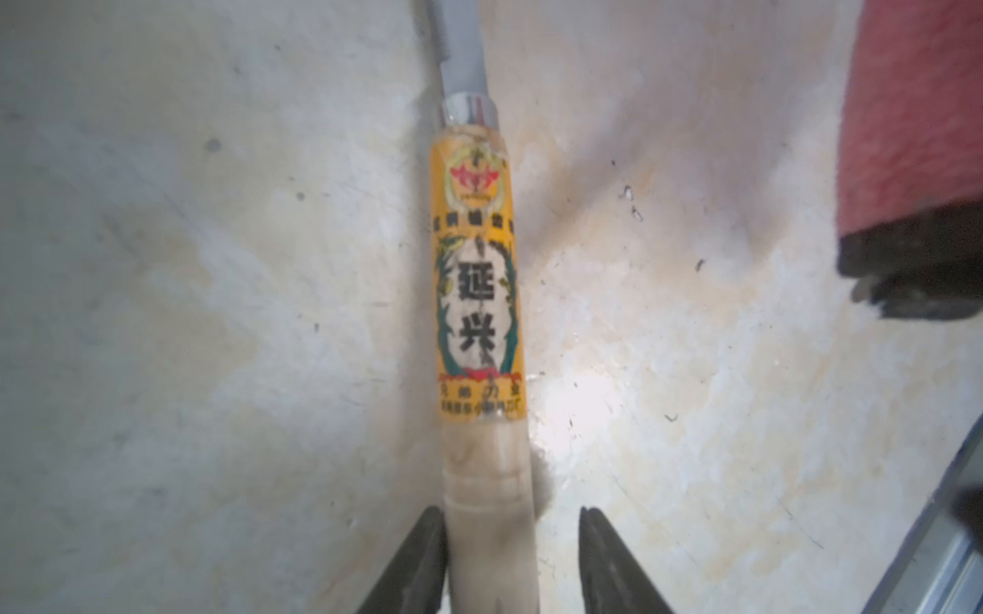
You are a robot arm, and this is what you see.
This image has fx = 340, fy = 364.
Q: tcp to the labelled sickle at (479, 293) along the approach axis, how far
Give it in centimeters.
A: Approximately 1.3 centimeters
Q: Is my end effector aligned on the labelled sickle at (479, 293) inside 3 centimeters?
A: No
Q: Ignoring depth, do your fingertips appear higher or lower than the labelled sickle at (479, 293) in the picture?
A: Lower
